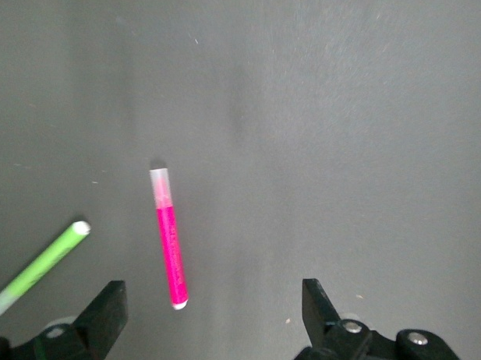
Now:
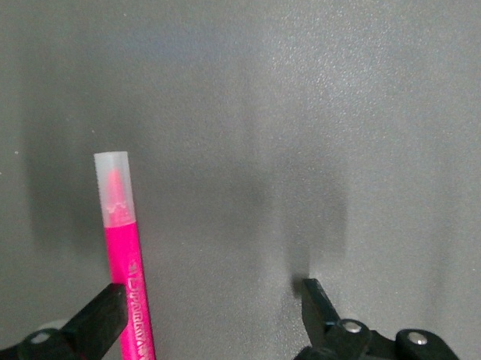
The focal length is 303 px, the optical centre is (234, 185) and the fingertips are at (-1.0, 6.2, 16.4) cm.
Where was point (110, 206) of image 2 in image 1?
[160, 197]
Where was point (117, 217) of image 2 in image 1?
[163, 202]
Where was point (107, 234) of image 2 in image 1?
[157, 214]
